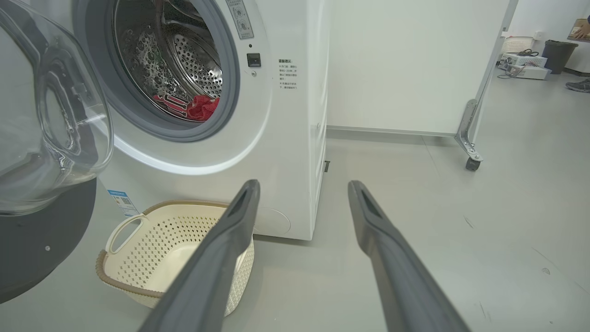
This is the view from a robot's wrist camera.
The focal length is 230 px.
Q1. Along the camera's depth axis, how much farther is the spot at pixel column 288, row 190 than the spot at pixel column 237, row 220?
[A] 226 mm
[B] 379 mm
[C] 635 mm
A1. [B]

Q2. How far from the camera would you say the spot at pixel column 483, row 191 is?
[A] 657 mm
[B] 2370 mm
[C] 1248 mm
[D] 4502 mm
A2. [A]

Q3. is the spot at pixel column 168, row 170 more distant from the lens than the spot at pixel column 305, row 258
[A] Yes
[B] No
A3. [B]

